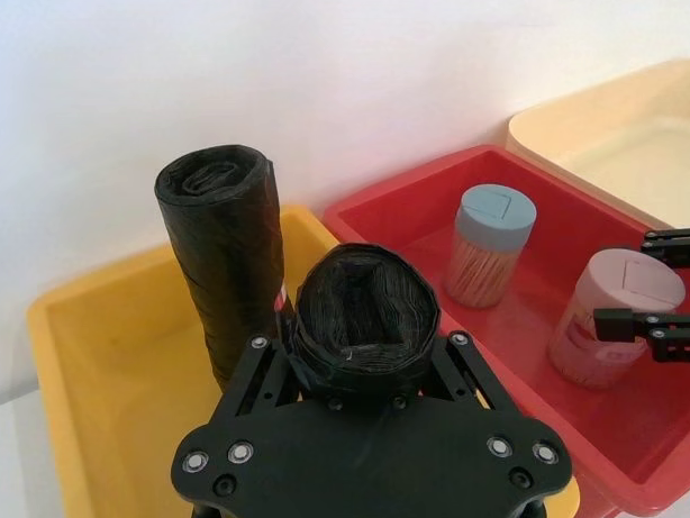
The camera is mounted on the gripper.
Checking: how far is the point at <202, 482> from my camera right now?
10.3 cm
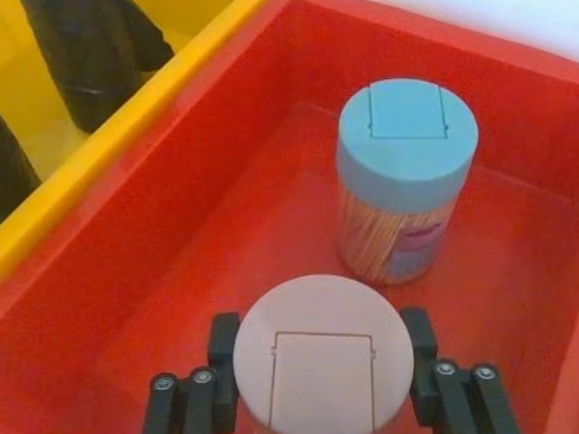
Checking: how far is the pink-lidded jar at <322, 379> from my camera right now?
14.4 cm
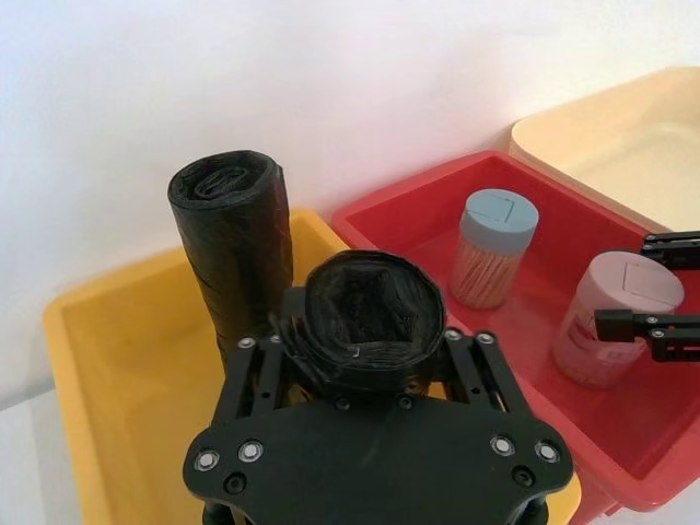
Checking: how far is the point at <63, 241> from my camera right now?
23.3 cm
